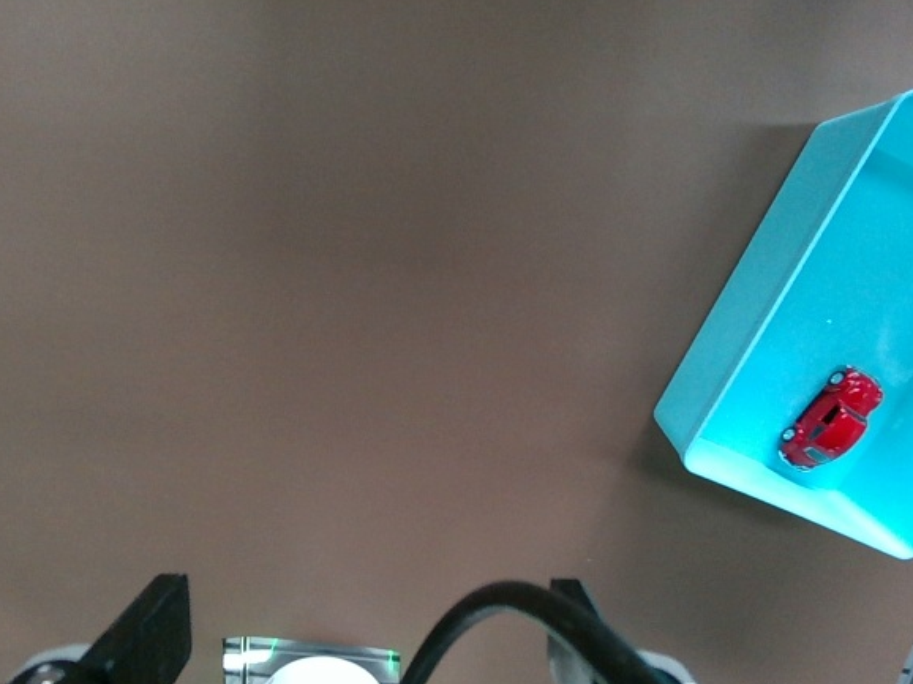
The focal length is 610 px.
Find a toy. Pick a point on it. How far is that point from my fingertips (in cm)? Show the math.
Where the fingertips would meet: at (374, 589), depth ≈ 16.4 cm
Toy: at (830, 427), depth ≈ 57.0 cm
Ahead = object depth − fingertip depth = 57.0 − 16.4 = 40.6 cm
Right of the fingertips ≈ 40.2 cm
Down from the fingertips ≈ -0.3 cm
Distance = √(ahead² + right² + down²) = √(40.6² + 40.2² + (-0.3)²) = 57.1 cm
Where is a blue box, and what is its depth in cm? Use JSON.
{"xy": [815, 300], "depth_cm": 55.4}
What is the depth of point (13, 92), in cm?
49.6
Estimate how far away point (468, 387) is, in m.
0.57
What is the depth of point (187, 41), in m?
0.49
